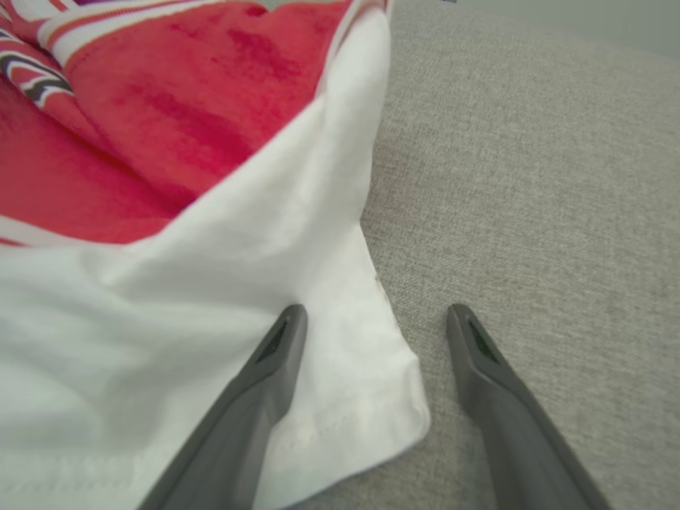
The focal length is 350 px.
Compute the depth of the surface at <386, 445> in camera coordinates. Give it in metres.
Depth: 0.074 metres.
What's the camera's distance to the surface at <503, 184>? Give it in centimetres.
It's 12.3 centimetres away.
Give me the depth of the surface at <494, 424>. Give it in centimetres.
The depth is 6.6 centimetres.
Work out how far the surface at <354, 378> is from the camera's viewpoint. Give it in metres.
Depth: 0.084 metres.
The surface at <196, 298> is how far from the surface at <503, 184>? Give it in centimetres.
Close to 10.7 centimetres.
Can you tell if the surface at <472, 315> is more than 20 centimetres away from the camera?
Nope
